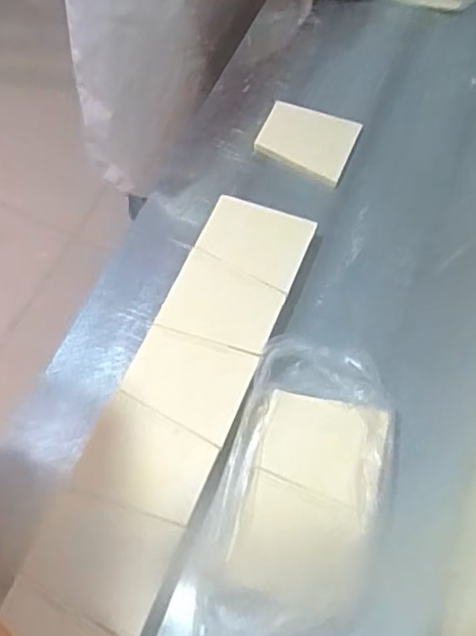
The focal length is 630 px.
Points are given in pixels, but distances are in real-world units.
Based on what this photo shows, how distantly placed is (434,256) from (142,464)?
0.362m

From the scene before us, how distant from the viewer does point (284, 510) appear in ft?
1.722

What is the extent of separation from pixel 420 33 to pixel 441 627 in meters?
0.661

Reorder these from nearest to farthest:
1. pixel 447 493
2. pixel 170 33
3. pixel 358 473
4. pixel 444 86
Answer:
pixel 358 473 < pixel 447 493 < pixel 444 86 < pixel 170 33

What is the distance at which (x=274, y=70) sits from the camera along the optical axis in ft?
2.511

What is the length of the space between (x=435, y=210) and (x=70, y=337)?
1.334 ft

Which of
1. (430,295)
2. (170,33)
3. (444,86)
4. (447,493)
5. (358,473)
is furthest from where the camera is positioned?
(170,33)

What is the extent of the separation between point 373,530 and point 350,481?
0.040m

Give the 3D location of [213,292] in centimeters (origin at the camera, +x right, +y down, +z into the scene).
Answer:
(-2.3, -2.5, 59.5)

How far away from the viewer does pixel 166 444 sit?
1.759 ft

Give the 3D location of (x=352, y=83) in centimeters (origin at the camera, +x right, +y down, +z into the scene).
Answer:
(13.7, -27.8, 73.7)

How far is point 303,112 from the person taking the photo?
0.716m

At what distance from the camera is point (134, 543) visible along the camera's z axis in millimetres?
504

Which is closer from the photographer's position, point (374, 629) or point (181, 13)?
point (374, 629)

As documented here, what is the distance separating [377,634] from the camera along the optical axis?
523mm

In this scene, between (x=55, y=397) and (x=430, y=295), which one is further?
(x=430, y=295)

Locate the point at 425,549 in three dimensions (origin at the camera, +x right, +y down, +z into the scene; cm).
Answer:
(15.4, 18.9, 55.4)

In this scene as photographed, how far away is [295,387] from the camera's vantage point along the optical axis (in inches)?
21.92

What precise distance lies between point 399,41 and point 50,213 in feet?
3.427

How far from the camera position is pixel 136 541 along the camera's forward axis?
0.506 meters

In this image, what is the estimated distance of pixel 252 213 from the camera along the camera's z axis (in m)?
0.626

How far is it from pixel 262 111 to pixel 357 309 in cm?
26.0
